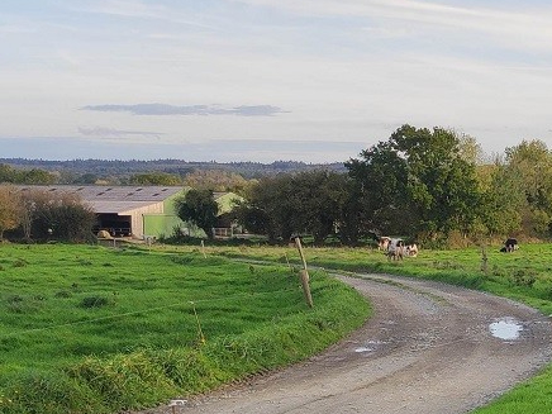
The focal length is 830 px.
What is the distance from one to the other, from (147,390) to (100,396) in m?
0.90

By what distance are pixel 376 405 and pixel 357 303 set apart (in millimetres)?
12506

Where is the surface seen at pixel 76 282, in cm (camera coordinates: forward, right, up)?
(3468, -804, -308)

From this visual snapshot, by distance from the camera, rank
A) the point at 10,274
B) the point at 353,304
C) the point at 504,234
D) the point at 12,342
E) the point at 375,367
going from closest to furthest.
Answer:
the point at 375,367 < the point at 12,342 < the point at 353,304 < the point at 10,274 < the point at 504,234

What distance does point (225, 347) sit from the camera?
16.6m

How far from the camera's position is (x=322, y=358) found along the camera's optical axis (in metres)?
17.9

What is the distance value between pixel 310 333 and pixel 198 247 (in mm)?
48955

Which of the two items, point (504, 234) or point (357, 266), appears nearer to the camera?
point (357, 266)

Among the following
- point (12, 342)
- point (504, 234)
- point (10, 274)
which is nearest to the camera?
point (12, 342)

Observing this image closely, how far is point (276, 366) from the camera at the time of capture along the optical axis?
1695 cm

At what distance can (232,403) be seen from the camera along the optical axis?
45.9 feet

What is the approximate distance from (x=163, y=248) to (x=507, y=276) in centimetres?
4009

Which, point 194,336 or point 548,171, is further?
point 548,171

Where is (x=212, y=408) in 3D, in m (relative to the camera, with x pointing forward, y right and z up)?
(13.68, -1.03, -3.28)

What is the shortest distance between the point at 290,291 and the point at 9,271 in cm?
1617

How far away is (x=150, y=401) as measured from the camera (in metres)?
13.9

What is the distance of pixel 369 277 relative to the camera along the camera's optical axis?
124 feet

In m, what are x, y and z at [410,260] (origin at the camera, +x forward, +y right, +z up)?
(47.15, 7.76, -3.07)

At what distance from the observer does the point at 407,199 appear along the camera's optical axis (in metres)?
63.2

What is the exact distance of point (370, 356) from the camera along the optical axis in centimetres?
1782

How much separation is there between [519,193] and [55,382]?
6326 cm

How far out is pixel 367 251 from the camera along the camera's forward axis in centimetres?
5769
